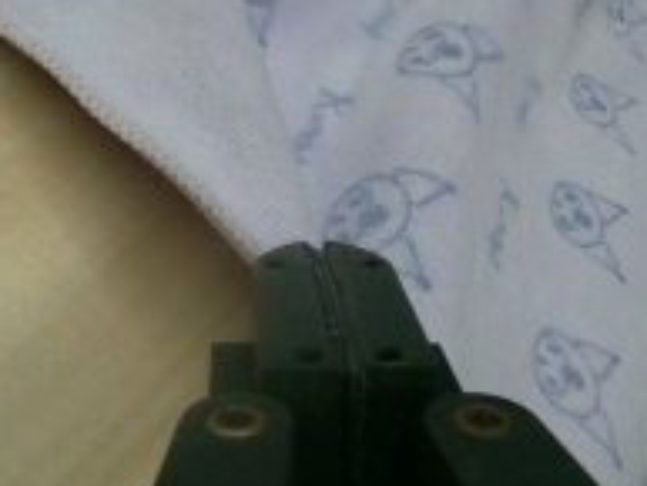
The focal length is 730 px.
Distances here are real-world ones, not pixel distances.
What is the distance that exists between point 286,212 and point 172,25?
0.05m

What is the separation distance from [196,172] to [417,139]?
5.8cm

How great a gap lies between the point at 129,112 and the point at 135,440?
0.196 ft

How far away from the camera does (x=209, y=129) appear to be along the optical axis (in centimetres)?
12.7

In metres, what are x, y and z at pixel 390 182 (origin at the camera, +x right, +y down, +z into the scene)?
(0.013, -0.012, 0.151)

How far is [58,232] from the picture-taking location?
14.5 centimetres

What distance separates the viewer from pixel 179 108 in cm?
12.7

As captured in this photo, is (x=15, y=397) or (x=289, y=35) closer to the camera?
(x=15, y=397)

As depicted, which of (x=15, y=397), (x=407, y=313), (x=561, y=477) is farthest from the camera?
(x=15, y=397)

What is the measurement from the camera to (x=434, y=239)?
5.73 inches

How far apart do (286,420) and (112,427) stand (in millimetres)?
71

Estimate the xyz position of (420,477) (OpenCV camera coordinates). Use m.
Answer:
(0.010, 0.024, 0.076)

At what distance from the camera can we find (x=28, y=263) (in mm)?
137

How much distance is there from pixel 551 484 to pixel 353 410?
0.02 meters

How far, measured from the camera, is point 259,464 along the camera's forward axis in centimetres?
6.4

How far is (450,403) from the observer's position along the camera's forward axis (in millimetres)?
75

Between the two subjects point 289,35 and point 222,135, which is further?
point 289,35

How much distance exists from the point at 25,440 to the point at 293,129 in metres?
0.09

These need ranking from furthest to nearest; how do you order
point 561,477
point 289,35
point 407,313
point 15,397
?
point 289,35
point 15,397
point 407,313
point 561,477

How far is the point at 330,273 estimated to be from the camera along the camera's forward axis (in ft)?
0.33

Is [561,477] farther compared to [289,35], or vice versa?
[289,35]

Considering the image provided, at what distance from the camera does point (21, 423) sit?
0.400ft

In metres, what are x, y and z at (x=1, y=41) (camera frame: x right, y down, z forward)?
(-0.072, -0.045, 0.156)
